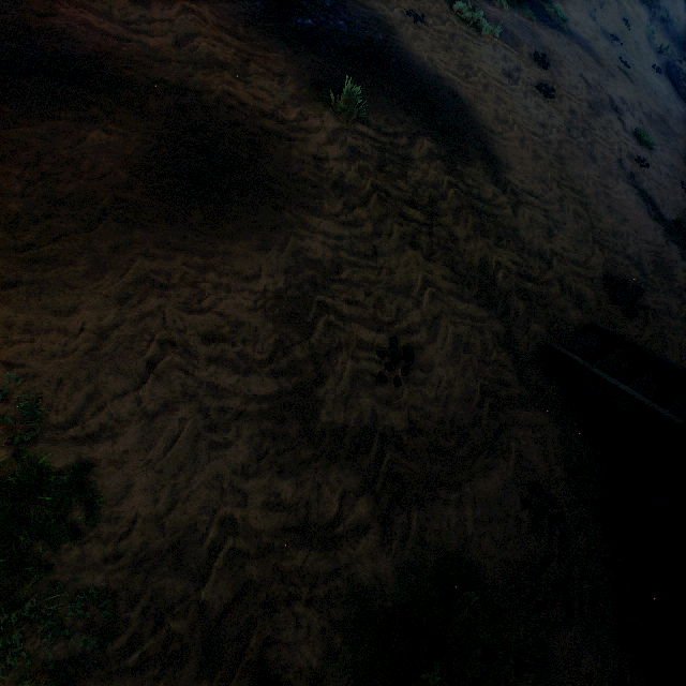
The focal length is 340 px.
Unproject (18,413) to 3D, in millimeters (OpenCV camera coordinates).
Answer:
(-2077, 450, 2197)

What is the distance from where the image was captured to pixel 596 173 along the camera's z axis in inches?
287

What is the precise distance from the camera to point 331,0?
5676mm

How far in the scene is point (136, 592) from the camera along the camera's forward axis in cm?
208

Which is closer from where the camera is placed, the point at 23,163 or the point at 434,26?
the point at 23,163

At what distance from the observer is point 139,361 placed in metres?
2.58

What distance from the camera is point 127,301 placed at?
2.71m

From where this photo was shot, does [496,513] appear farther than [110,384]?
Yes

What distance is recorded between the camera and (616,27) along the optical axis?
542 inches

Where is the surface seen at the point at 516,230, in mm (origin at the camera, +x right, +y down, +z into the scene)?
(2650, -1714, 5250)

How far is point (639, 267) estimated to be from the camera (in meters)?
6.37

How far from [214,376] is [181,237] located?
1328 millimetres

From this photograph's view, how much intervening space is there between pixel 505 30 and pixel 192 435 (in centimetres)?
1140

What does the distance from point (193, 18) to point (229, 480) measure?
533 cm

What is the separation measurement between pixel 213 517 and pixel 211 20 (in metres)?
5.62

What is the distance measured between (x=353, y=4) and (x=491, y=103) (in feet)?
9.89

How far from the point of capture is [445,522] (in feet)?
9.79

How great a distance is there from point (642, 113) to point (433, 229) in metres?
11.6

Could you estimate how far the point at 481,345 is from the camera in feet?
13.1

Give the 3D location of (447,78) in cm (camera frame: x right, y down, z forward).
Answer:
(192, -484, 629)

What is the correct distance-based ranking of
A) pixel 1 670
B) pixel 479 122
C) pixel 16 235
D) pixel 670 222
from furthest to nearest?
pixel 670 222, pixel 479 122, pixel 16 235, pixel 1 670

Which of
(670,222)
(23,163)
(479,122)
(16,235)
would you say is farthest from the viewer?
(670,222)

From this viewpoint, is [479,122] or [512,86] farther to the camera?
[512,86]
